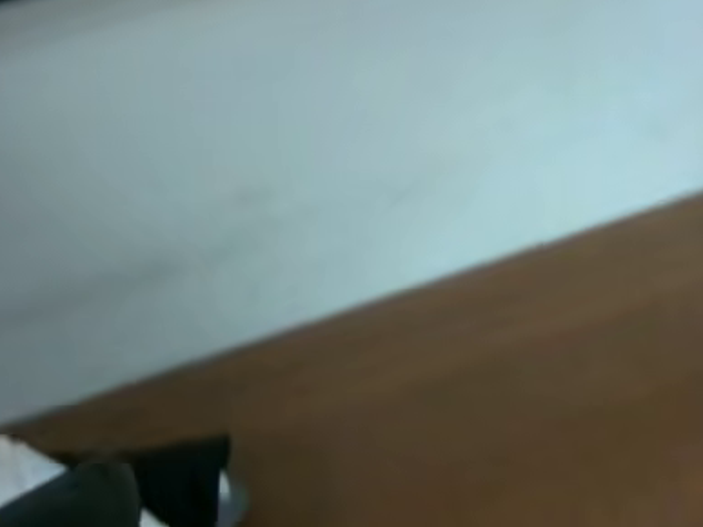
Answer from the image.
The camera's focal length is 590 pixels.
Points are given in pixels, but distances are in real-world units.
Question: How far would I have to move to get from the spot at <231, 387> to the spot at <629, 66> in a straight line? A rough figure will do. Spell it out.
Answer: Fifty-four centimetres.

Question: How far would I have to move to get from the spot at <360, 164> to the spot at <282, 238> in a straight line? A rough figure will do. Spell it out.
Answer: Twelve centimetres.

Question: How far would I have to move to get from the spot at <536, 524> to the spot at <603, 387> in a straight line? A rough figure will do. Spell it out.
Answer: Fourteen centimetres.

Question: I'd like to know which is nearer the camera: the spot at <536, 524> or the spot at <282, 238>.
Answer: The spot at <536, 524>.

